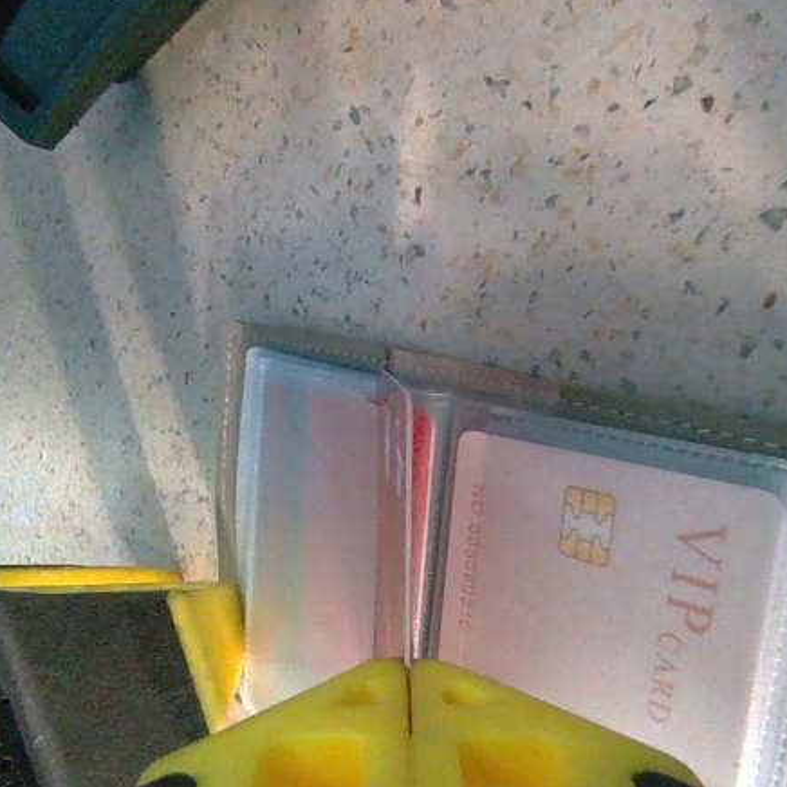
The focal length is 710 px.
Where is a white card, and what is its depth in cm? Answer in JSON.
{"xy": [605, 589], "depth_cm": 10.9}
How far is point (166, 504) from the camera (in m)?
0.230
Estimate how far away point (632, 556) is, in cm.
10.6
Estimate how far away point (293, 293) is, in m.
0.178
